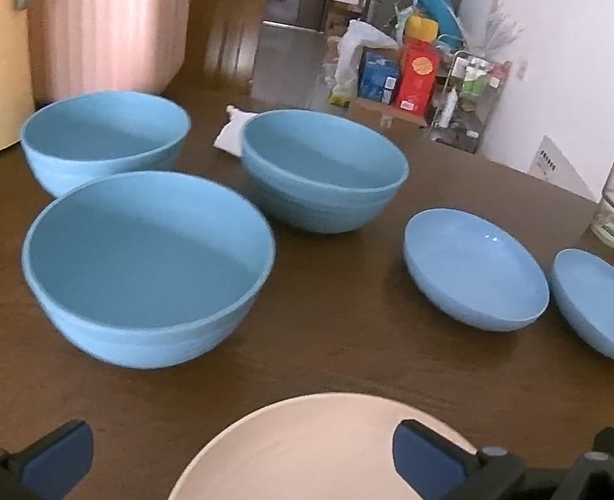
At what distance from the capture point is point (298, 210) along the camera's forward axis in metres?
0.376

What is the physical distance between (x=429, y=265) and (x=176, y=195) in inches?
8.75

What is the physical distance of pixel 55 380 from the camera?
25.3cm

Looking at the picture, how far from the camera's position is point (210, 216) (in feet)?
1.075

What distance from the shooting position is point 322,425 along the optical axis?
0.853 ft

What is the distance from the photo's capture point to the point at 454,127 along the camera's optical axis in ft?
6.953

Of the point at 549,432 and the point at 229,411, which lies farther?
the point at 549,432

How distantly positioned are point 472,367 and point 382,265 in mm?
122

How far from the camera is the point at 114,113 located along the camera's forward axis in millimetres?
427

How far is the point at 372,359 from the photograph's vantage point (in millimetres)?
327

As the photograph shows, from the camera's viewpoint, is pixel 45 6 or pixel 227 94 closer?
pixel 45 6

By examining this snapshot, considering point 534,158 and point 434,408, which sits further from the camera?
point 534,158

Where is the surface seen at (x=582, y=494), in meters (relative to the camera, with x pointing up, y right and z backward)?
(-0.046, 0.058, -0.074)

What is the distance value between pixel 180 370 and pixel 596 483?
0.253 m

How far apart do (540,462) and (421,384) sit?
0.110 m

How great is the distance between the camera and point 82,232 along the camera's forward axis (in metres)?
0.293

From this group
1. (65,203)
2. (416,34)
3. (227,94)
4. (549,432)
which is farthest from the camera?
(416,34)

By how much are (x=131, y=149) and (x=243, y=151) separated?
0.139 m

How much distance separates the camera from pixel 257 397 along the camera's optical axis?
0.924 ft

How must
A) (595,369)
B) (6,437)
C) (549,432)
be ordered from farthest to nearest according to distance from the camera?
1. (595,369)
2. (549,432)
3. (6,437)

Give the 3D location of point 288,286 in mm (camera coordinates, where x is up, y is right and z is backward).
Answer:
(-28, -14, -366)

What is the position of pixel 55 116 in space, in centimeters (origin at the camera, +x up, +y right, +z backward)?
(13.4, -23.2, -38.8)

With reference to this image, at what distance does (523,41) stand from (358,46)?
0.782 m
